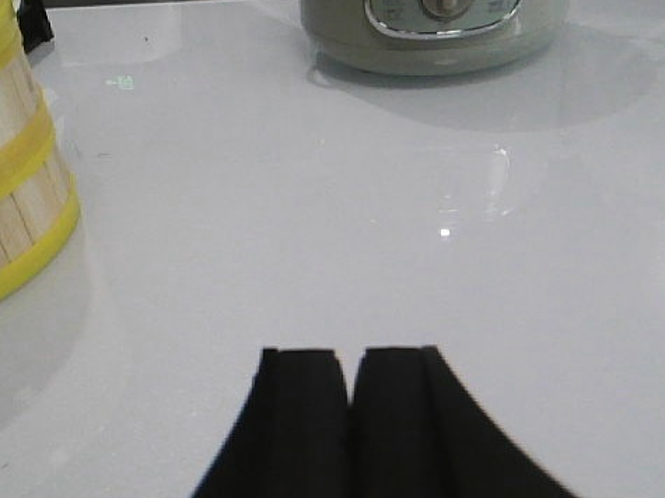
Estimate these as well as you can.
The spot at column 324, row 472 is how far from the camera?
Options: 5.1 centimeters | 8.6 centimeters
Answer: 8.6 centimeters
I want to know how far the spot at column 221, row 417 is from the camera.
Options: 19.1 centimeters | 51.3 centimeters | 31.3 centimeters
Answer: 31.3 centimeters
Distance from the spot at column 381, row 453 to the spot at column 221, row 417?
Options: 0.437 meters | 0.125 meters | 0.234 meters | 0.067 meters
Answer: 0.234 meters
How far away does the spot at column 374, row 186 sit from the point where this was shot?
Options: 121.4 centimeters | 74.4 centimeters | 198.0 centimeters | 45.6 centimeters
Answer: 45.6 centimeters
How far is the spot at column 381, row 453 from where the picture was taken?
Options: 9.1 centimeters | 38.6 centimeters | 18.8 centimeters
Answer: 9.1 centimeters
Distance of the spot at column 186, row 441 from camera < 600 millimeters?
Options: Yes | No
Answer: Yes
